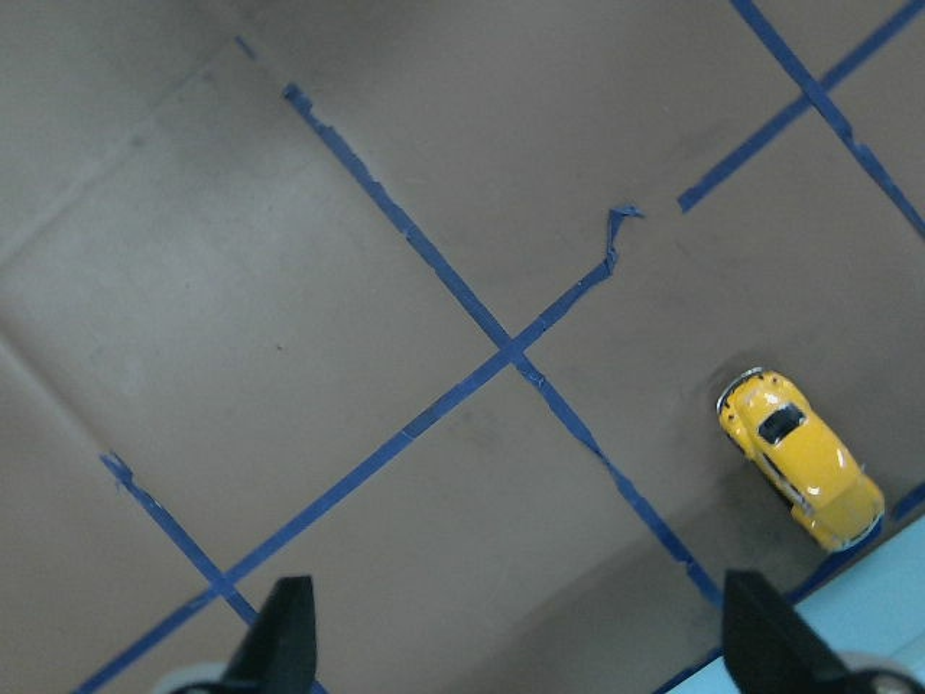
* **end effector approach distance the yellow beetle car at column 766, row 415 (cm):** 22.9
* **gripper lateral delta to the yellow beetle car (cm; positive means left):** -16.2
